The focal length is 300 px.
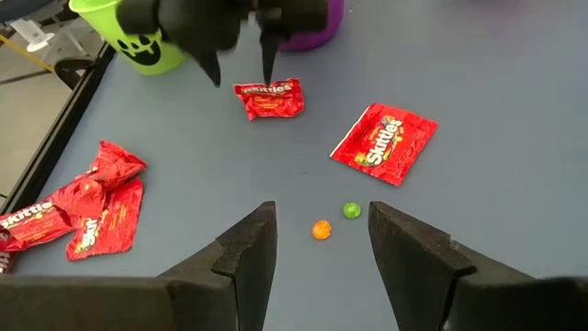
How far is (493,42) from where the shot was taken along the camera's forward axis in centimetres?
33.9

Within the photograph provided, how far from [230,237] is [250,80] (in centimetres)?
35.5

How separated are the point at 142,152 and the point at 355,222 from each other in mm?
272

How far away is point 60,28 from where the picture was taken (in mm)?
2881

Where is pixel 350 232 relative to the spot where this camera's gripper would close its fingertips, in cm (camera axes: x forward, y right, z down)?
(13.9, 3.5, 3.4)

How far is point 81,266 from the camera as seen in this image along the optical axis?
28.9 cm

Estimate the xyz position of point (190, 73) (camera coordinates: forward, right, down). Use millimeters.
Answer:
(445, -159, -143)

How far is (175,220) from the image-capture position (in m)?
0.295

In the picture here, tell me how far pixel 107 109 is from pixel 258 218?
450 mm

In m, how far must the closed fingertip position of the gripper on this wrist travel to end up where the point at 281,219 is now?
0.164

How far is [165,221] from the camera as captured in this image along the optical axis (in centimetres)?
29.7

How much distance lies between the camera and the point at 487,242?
0.721 ft

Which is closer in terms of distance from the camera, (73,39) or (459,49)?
(459,49)

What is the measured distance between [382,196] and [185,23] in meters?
0.205

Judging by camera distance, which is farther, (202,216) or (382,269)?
(202,216)

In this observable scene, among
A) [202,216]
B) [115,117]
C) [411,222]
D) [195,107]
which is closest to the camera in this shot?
[411,222]

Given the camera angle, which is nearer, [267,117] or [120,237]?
[120,237]

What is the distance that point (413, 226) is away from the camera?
8.2cm

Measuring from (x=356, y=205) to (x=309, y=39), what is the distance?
0.245m

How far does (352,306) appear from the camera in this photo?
8.49 inches

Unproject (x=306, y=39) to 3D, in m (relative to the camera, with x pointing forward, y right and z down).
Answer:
(0.389, 0.013, -0.170)

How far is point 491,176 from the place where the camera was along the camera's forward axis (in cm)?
24.8

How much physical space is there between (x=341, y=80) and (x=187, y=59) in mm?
260

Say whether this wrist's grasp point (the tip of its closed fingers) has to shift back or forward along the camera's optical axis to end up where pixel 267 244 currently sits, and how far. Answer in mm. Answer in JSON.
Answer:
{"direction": "back", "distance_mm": 23}

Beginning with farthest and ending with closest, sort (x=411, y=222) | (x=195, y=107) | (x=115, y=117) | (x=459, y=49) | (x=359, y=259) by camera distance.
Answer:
1. (x=115, y=117)
2. (x=195, y=107)
3. (x=459, y=49)
4. (x=359, y=259)
5. (x=411, y=222)

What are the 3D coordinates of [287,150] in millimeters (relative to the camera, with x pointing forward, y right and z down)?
(315, -10, -20)

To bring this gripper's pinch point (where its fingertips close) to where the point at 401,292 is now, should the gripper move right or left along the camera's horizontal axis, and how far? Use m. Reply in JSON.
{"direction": "right", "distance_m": 0.019}
